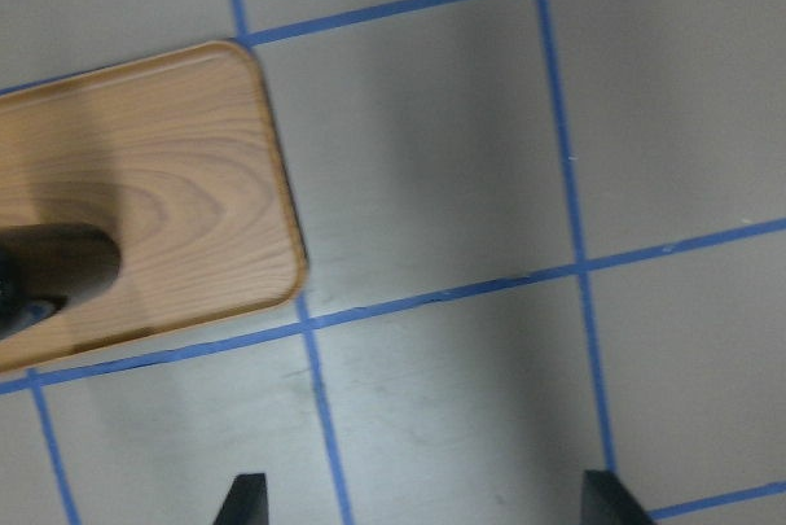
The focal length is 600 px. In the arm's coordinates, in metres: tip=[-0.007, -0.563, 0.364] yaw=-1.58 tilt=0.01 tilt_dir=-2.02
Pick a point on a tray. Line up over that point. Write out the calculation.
Tray: at (150, 186)
Where the gripper would land: (384, 298)
Error right in the image ≈ -0.197 m
Error up in the image ≈ 0.098 m
Image right, in the arm's axes = (cos(yaw), sin(yaw)) = (cos(-1.58), sin(-1.58)) = (-0.009, -1.000)
Image up, in the arm's axes = (-sin(yaw), cos(yaw)) = (1.000, -0.009)
Move = error right * image right + error up * image up = -0.197 * (-0.009, -1.000) + 0.098 * (1.000, -0.009) = (0.100, 0.196) m
Target = tip + move = (-0.007, -0.563) + (0.100, 0.196) = (0.093, -0.367) m
Length of the move = sqrt(0.100^2 + 0.196^2) = 0.220 m
Lined up already (within 0.02 m)? 0.220 >= 0.02, so no
